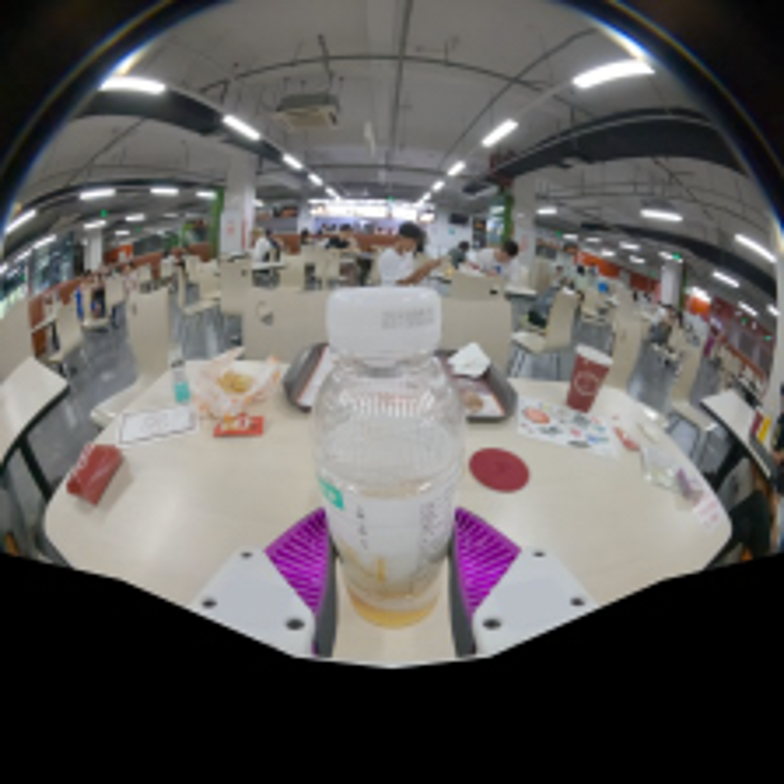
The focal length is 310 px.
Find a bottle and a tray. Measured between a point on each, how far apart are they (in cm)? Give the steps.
Bottle: pixel (386, 421), depth ≈ 8.4 cm
Tray: pixel (299, 372), depth ≈ 55.9 cm
Gap across the image ≈ 17.9 cm
Depth gap = 55.9 - 8.4 = 47.5 cm
Distance = sqrt(gap across the image^2 + depth gap^2) = sqrt(17.9^2 + 47.5^2) = 50.8 cm
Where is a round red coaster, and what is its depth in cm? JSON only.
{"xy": [495, 470], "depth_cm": 39.6}
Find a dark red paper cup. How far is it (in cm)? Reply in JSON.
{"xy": [593, 365], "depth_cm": 51.3}
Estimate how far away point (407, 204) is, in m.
6.684
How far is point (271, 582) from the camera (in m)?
0.076
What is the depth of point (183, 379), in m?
0.458
